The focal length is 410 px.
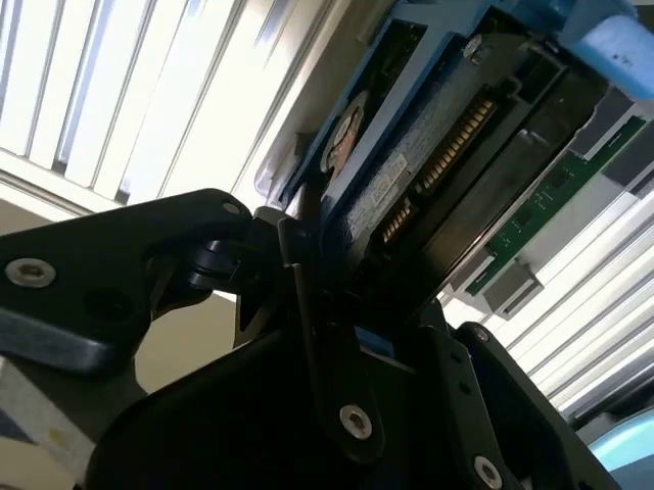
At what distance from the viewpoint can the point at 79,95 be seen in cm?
23.1

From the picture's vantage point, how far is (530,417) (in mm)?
94

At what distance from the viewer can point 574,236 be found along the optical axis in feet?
0.898

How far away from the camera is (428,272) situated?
0.342ft

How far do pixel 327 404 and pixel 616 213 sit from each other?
28.6 centimetres

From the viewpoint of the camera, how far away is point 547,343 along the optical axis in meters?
0.335

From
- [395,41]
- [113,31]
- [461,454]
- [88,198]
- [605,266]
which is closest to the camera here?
[461,454]

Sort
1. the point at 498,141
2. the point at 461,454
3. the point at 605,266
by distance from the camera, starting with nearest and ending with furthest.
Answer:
the point at 461,454 < the point at 498,141 < the point at 605,266

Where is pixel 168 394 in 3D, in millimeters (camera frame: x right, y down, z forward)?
(-25, 24, 65)

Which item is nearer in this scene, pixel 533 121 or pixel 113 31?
pixel 533 121

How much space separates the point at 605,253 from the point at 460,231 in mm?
253

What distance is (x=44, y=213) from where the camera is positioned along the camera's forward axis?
270mm

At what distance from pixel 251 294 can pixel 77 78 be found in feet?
0.652

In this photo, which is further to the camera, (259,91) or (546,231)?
(546,231)

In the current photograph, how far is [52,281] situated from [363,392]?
0.185 feet

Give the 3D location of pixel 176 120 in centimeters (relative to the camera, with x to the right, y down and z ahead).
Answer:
(-8.8, -7.2, 23.8)

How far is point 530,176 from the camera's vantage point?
9.0 cm

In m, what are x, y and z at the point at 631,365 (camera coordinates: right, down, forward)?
(0.267, 0.108, 0.350)

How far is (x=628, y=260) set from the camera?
291 mm

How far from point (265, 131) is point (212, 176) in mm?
46

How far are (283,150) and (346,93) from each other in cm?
6.6

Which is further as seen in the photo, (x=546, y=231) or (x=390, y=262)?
(x=546, y=231)

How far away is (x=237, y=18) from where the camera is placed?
0.687ft
